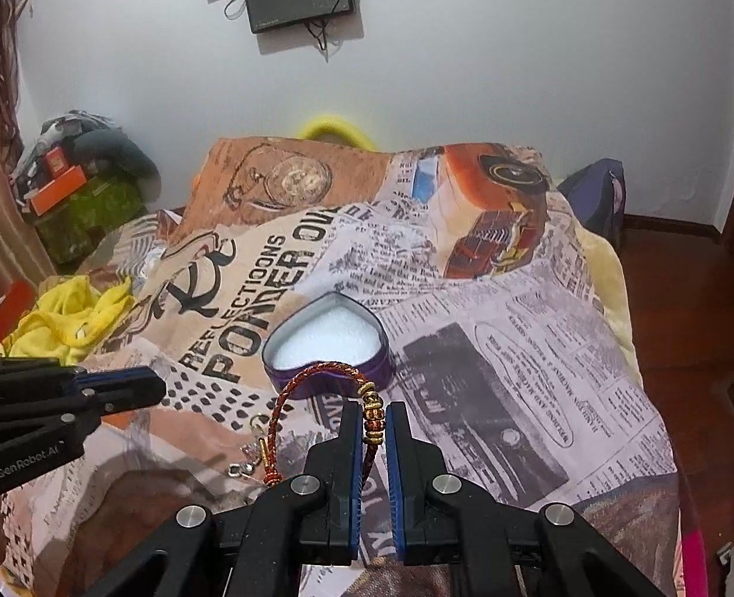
[request] Of the two, the spot at (205, 423) and the spot at (115, 552), which is closest to the camera?
(A) the spot at (115, 552)
(B) the spot at (205, 423)
[reply] A
[request] Of the two, the spot at (318, 138) and the spot at (546, 213), which is closest to the camera?
(A) the spot at (546, 213)
(B) the spot at (318, 138)
[reply] A
[request] Of the two, the spot at (514, 204) and the spot at (487, 112), which is closest to the camera?
(A) the spot at (487, 112)
(B) the spot at (514, 204)
[reply] B
[request] Is the spot at (99, 183) more distant from the camera than 2000 mm?
(A) No
(B) Yes
[reply] A
